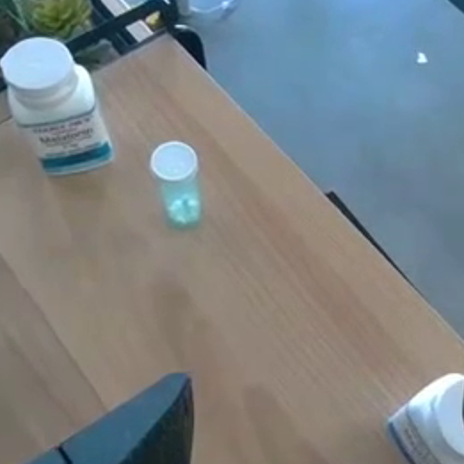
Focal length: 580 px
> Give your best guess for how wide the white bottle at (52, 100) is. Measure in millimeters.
Close to 47 mm.
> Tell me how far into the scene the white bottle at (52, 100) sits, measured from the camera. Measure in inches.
It's roughly 13.0 in from the lens.
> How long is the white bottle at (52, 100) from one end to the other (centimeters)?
8.5 cm, roughly.
